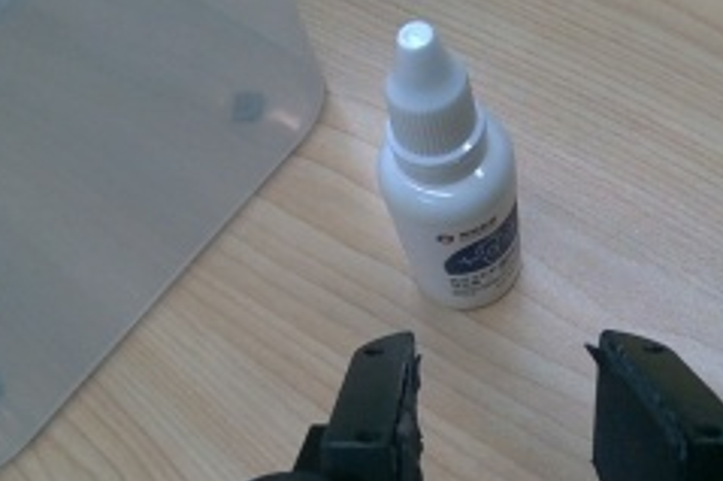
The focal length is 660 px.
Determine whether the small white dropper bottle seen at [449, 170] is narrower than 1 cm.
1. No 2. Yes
1
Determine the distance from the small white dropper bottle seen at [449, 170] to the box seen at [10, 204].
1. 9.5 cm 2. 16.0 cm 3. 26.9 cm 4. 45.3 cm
1
